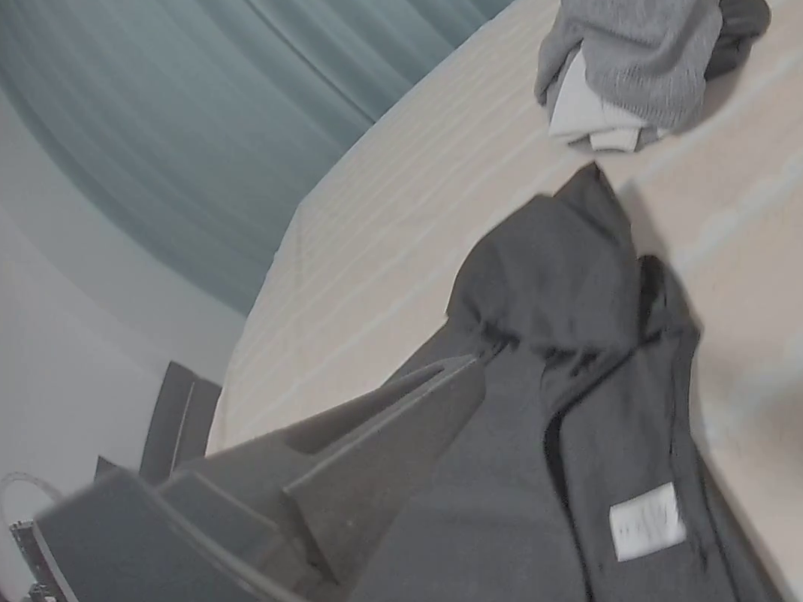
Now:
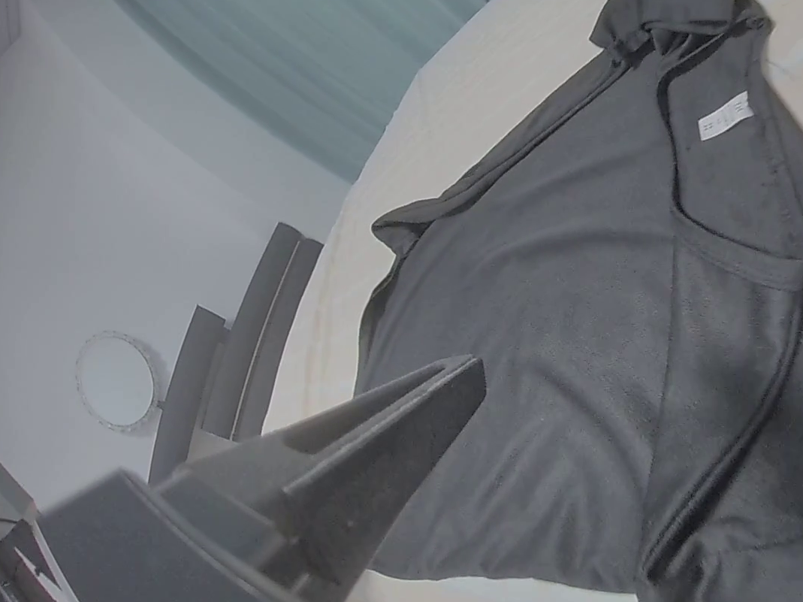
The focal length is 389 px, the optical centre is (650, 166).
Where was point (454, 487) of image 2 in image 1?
out of view
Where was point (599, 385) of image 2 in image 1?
out of view
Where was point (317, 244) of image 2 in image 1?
[213, 387]
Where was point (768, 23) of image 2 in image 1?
[693, 332]
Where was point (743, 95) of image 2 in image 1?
[669, 490]
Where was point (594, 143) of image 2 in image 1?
[475, 473]
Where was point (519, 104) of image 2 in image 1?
[384, 338]
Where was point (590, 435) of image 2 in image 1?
out of view
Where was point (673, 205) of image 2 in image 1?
out of view
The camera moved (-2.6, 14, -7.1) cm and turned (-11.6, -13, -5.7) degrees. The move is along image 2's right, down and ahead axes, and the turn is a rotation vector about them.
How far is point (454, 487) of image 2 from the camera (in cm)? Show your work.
Match in image 1: out of view, so can't triangulate
Estimated depth: about 17.8 cm
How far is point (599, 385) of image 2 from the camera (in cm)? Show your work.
Match in image 1: out of view, so can't triangulate
Estimated depth: about 17.2 cm
